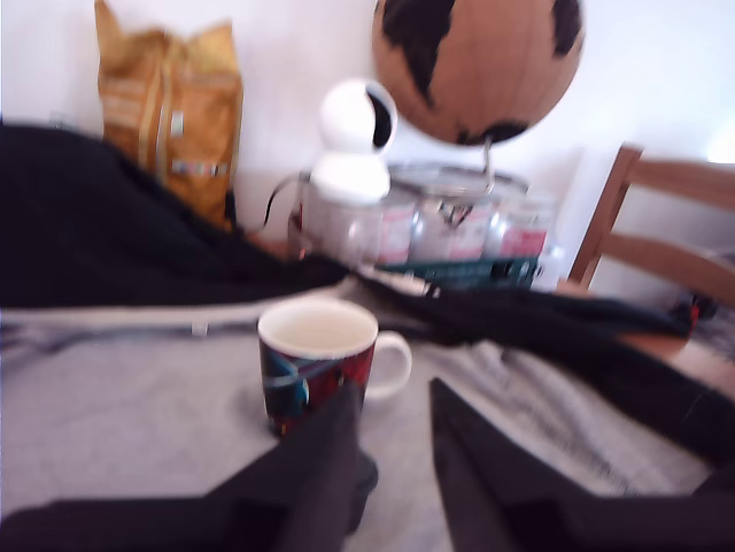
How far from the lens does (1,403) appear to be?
0.31m

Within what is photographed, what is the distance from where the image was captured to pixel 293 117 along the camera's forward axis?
2.303 feet

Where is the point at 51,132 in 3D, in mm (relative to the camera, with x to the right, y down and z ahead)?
(-268, -118, 437)

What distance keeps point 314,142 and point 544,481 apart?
68.9 centimetres

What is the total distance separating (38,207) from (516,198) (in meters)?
0.49

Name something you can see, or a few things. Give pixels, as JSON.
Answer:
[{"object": "cup", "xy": [318, 362]}]

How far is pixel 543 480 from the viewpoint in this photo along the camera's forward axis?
0.270ft

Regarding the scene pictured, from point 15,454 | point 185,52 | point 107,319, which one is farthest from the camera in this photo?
point 185,52

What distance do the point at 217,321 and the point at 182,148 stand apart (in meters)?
0.23

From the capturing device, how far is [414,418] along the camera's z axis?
1.090ft

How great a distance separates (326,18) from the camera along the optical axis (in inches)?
26.35

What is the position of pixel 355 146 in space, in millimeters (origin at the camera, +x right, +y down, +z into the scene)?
(-16, -128, 522)

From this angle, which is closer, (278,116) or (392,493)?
(392,493)

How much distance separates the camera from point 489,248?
0.62 metres

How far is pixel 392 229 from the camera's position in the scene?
530 mm

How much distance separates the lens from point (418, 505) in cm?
27.4

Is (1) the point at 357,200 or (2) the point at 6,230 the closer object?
(2) the point at 6,230

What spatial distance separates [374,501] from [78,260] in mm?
316
